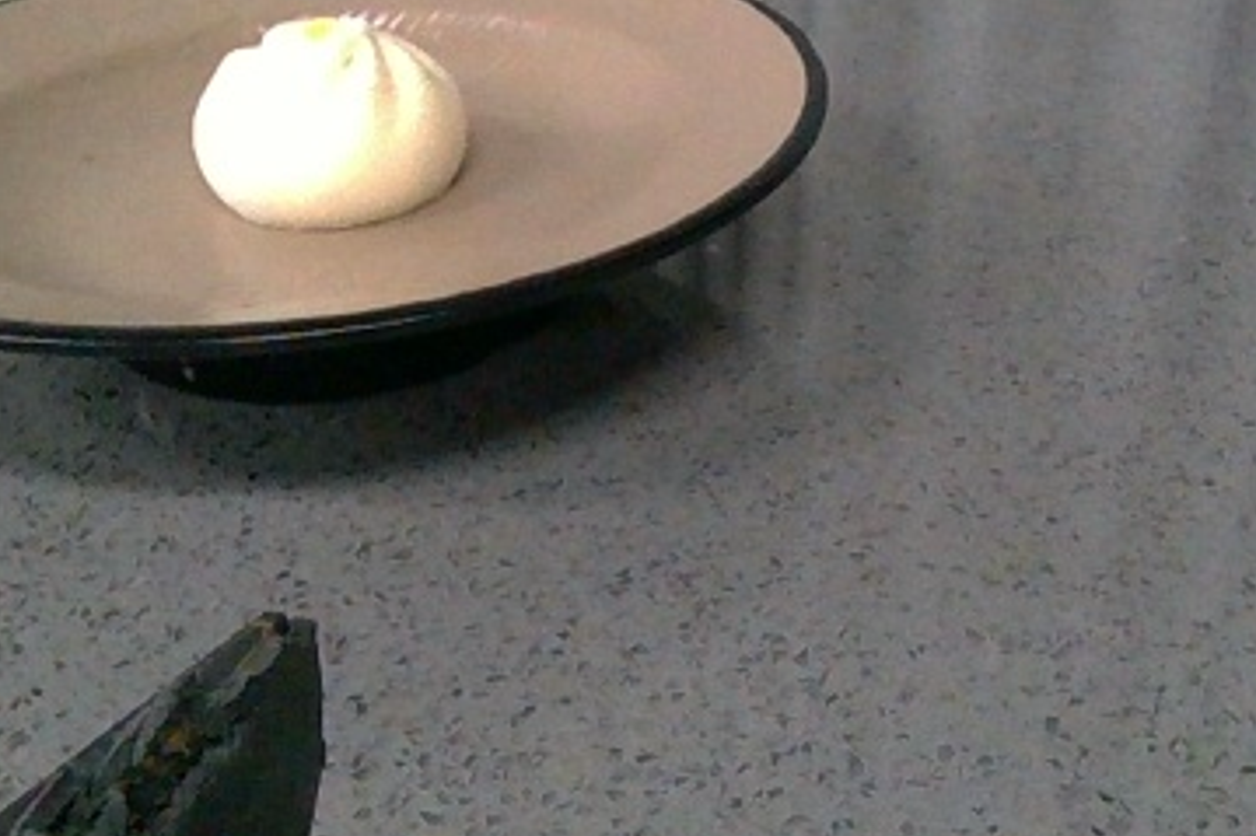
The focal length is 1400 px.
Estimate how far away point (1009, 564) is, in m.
0.233
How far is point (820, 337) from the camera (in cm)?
30.1
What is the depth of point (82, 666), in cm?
21.0
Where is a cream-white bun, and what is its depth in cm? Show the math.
Location: (330, 127)
Endpoints: (193, 137), (461, 107)
Size in pixels = √((461 - 193)² + (137 - 107)²) = 270 px
Real size ≈ 5.7 cm
Depth = focal length · real size / size in pixels = 1400 · 5.7 / 270 = 29.6 cm
